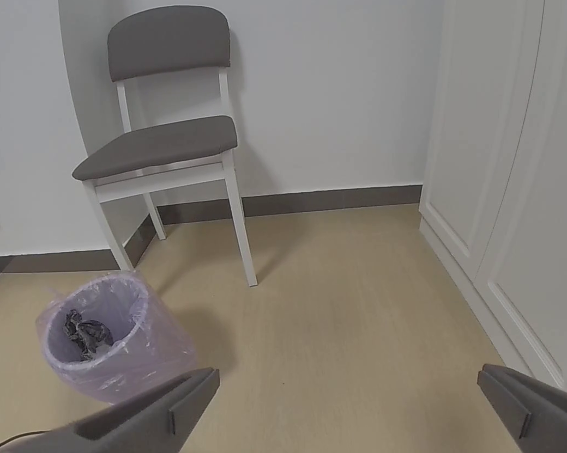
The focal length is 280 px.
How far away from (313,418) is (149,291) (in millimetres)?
412

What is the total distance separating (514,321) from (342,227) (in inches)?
27.60

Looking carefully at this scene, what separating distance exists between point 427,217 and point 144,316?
34.06 inches

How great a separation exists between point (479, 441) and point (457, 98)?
827 mm

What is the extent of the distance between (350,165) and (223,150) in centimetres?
62.3

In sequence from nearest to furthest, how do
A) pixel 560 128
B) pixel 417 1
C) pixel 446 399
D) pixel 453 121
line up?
1. pixel 560 128
2. pixel 446 399
3. pixel 453 121
4. pixel 417 1

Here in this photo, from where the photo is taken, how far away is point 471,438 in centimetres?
39.3

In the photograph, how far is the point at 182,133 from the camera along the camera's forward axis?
0.731 metres

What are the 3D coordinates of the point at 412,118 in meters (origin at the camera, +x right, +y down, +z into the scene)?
(0.485, -0.425, 0.974)

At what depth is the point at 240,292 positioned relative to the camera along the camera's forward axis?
84.1 centimetres

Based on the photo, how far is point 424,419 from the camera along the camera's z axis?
45.3 centimetres

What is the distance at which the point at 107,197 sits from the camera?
0.633 m

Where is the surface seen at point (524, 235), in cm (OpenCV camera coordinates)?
(47.2, 1.6, 42.7)

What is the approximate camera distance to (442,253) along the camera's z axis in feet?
2.677

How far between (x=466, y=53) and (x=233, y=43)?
71.6cm

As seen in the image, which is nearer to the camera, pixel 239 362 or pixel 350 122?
pixel 239 362

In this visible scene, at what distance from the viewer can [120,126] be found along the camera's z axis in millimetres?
904

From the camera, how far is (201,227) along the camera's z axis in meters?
1.168

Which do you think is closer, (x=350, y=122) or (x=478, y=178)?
(x=478, y=178)

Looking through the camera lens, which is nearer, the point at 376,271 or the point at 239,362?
the point at 239,362

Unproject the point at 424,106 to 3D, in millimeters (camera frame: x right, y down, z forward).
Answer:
(527, -470, 942)

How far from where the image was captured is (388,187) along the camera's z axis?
1.127 m

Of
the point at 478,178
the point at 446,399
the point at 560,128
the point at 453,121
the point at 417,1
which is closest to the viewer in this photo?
the point at 560,128
